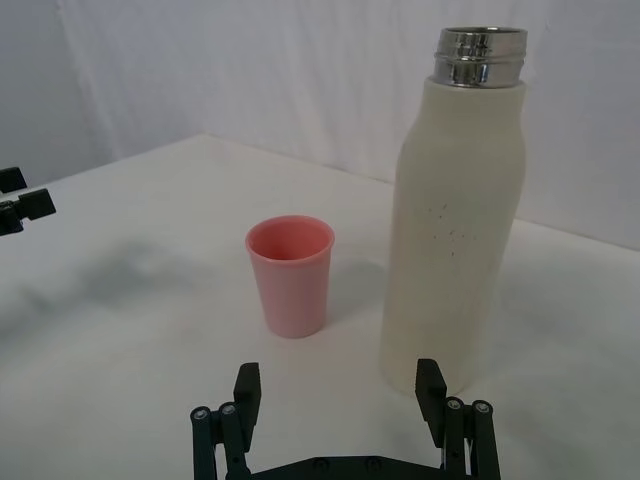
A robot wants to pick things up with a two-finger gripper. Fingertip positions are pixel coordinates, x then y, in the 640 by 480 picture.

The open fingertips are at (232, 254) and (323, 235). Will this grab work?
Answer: No

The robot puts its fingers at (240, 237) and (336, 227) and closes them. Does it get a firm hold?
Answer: No

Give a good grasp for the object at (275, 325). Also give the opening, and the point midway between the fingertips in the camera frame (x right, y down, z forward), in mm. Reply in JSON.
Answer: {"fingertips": [[235, 271], [346, 263]], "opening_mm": 89, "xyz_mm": [-25, 17, 317]}

